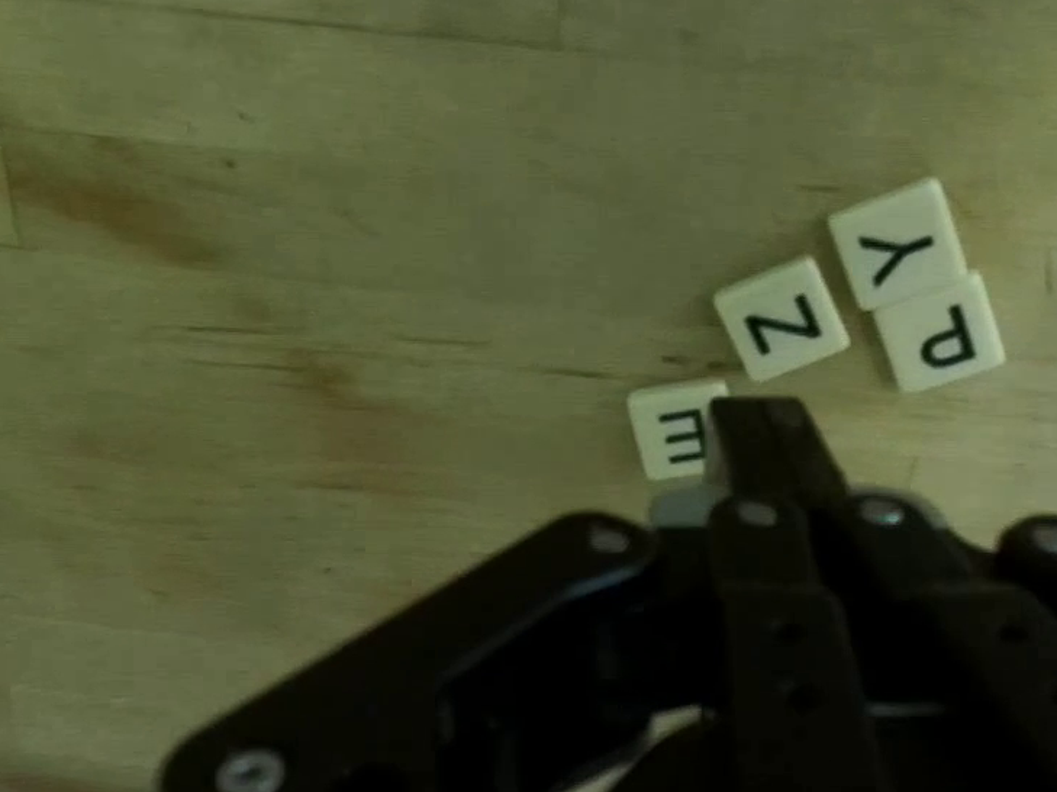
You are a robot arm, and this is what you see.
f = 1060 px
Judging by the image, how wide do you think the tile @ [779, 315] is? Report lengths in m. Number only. 0.018
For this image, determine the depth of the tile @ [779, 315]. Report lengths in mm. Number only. 186
